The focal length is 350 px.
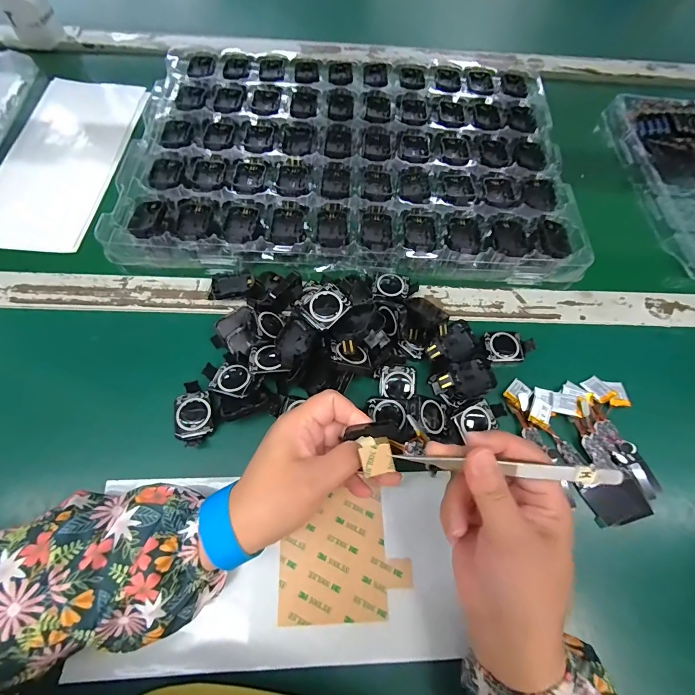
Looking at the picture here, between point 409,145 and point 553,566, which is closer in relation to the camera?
point 553,566

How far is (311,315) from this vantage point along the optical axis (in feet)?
1.004

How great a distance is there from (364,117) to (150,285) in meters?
0.326

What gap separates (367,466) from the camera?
0.231 meters

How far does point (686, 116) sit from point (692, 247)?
0.232m

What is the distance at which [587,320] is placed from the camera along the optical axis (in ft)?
1.225

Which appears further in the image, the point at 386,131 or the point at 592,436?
the point at 386,131

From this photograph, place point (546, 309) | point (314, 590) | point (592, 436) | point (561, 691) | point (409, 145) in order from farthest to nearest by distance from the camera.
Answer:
point (409, 145), point (546, 309), point (592, 436), point (314, 590), point (561, 691)

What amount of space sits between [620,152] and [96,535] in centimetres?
70.8

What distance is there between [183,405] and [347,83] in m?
0.454

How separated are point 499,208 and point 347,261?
18.1 cm

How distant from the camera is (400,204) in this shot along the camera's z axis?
1.272ft

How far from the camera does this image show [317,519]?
0.284 metres

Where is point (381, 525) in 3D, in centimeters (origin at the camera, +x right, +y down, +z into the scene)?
(2.8, 14.3, 28.5)

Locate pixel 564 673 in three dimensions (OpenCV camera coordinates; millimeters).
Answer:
(117, 175, 191)

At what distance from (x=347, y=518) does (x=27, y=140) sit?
1.971 ft

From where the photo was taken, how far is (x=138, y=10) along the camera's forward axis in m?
1.163

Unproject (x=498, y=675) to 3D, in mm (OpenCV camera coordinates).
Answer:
(86, 187, 202)

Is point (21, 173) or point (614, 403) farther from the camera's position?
point (21, 173)

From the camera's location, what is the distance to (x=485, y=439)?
0.685 ft

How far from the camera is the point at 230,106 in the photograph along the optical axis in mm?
443

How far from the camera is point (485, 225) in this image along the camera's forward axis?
37.9 cm

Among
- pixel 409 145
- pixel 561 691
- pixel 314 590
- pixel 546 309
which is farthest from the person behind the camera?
pixel 409 145
